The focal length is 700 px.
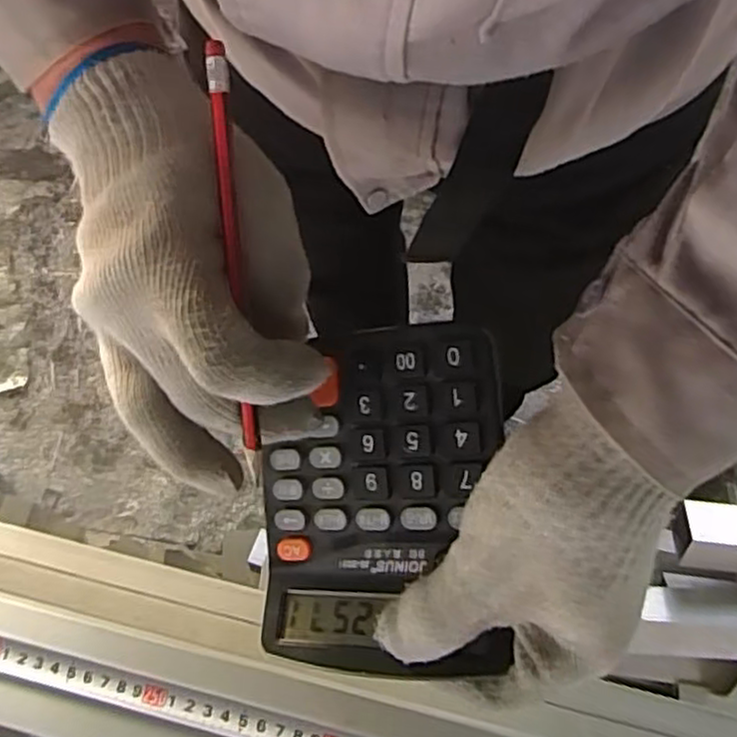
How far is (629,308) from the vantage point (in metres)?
0.248

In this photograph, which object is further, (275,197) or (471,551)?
(275,197)

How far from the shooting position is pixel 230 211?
10.45 inches

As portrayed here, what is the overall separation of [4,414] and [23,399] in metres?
0.038

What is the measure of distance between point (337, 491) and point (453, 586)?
0.254 feet

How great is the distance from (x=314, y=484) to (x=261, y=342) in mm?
89

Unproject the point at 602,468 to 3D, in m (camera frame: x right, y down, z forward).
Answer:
(0.078, 0.033, 0.234)

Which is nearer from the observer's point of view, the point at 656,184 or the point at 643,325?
the point at 643,325

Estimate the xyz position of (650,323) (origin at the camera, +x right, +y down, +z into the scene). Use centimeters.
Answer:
(9.6, -1.5, 23.8)

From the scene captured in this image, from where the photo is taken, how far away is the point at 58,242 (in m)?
1.323

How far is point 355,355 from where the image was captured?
1.021ft

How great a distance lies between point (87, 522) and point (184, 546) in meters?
0.160

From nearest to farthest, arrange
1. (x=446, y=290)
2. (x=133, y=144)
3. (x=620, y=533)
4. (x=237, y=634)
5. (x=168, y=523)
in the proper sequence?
(x=620, y=533)
(x=133, y=144)
(x=237, y=634)
(x=168, y=523)
(x=446, y=290)

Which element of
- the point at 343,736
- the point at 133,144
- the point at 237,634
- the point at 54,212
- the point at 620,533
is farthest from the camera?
the point at 54,212

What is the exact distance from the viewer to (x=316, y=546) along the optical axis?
1.056 feet

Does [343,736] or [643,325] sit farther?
[343,736]

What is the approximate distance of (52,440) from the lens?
1156mm

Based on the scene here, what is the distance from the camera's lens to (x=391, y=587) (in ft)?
1.000

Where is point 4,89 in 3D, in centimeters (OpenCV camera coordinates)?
(-73.6, -56.5, 141.7)

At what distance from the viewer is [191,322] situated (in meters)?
0.248

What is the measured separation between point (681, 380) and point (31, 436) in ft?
3.775

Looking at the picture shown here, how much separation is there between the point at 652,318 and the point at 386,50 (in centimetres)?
12.3

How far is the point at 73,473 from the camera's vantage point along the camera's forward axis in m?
1.129
